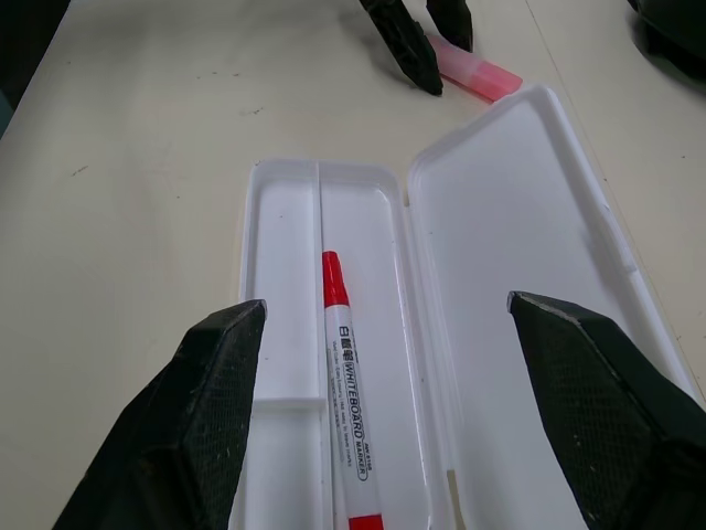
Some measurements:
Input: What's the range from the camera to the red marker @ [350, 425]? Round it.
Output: roughly 18 cm
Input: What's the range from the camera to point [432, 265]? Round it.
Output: roughly 22 cm
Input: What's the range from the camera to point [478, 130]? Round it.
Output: roughly 22 cm
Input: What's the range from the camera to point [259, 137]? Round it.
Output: roughly 27 cm
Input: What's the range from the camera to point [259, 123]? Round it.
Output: roughly 27 cm
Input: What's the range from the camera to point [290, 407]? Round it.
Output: roughly 19 cm
